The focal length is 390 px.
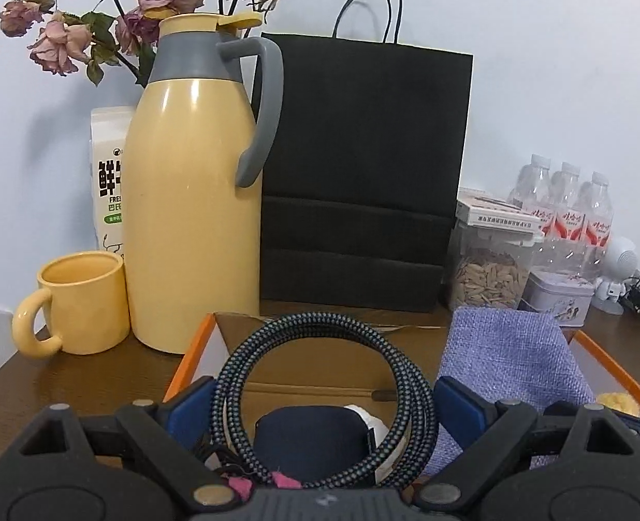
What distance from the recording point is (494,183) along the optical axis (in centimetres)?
54.9

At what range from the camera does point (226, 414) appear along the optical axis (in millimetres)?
126

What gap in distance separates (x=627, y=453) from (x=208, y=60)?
360 millimetres

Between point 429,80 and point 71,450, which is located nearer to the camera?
point 71,450

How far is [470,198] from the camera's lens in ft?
1.51

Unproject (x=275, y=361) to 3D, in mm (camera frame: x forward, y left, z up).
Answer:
(299, 35, -80)

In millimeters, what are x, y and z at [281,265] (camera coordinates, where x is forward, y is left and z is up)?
(472, 47, -6)

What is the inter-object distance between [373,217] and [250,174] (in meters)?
0.19

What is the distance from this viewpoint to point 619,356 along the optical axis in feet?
1.28

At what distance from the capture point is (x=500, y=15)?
45.9 cm

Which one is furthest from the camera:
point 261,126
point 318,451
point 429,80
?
point 429,80

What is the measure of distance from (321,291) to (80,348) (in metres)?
0.29

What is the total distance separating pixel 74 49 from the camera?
0.979ft

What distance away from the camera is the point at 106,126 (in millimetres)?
371

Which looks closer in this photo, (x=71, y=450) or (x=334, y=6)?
(x=71, y=450)

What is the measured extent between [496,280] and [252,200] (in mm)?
316

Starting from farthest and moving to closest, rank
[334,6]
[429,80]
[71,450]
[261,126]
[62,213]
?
[62,213], [334,6], [429,80], [261,126], [71,450]

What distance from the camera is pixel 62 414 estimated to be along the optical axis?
0.253 ft

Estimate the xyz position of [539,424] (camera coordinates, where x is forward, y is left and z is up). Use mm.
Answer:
(82, -57, -42)

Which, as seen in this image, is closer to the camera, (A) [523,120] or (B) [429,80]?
(B) [429,80]

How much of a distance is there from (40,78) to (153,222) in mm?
498

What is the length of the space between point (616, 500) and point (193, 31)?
376mm

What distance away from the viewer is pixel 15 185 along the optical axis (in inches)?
21.93
